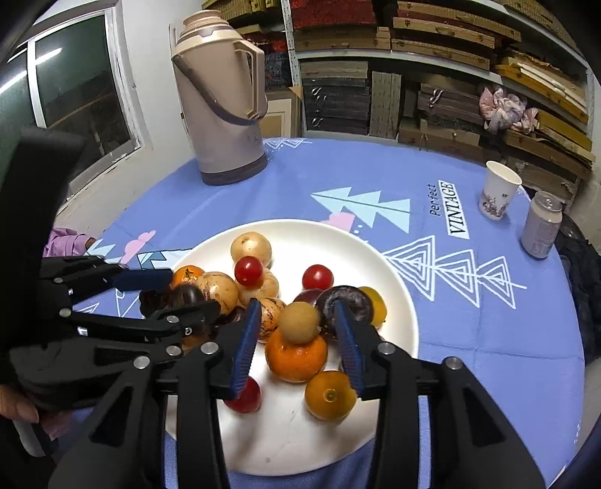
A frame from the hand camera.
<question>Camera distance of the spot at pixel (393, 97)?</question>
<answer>about 971 mm</answer>
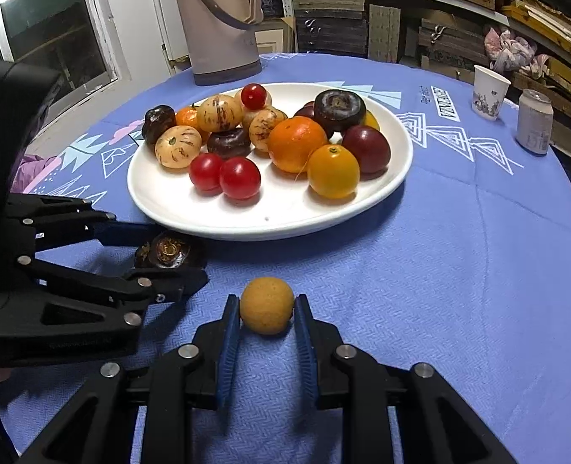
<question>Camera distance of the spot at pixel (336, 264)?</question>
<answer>about 158 mm</answer>
